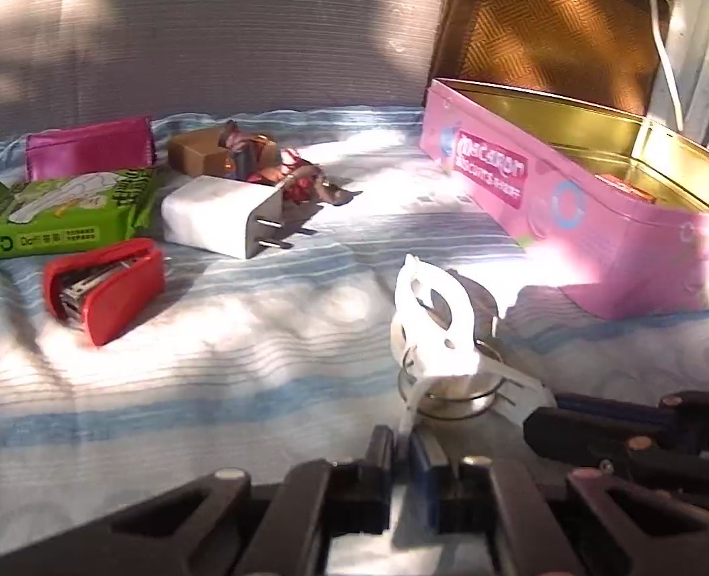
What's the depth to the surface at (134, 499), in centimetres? Maybe 13.6 cm.
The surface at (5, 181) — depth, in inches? Somewhere near 12.7 in.
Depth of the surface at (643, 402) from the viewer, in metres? Roughly 0.194 m.
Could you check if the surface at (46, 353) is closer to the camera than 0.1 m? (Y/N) N
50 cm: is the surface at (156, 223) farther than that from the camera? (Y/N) N
